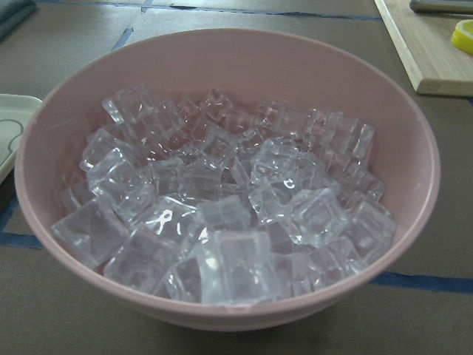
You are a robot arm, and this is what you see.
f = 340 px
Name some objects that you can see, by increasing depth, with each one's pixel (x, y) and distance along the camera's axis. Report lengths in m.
- clear ice cube: [235, 268], 0.131 m
- clear ice cube: [182, 282], 0.133 m
- clear ice cube: [133, 281], 0.135 m
- clear ice cube: [85, 217], 0.151 m
- clear ice cube: [371, 231], 0.152 m
- clear ice cube: [315, 218], 0.165 m
- clear ice cube: [229, 212], 0.168 m
- clear ice cube: [114, 177], 0.172 m
- clear ice cube: [74, 197], 0.175 m
- clear ice cube: [128, 104], 0.217 m
- clear ice cube: [219, 147], 0.236 m
- pink bowl: [248, 65], 0.246 m
- clear ice cube: [215, 101], 0.250 m
- white tray: [15, 111], 0.330 m
- wooden cutting board: [433, 65], 0.366 m
- yellow lemon slice: [462, 37], 0.384 m

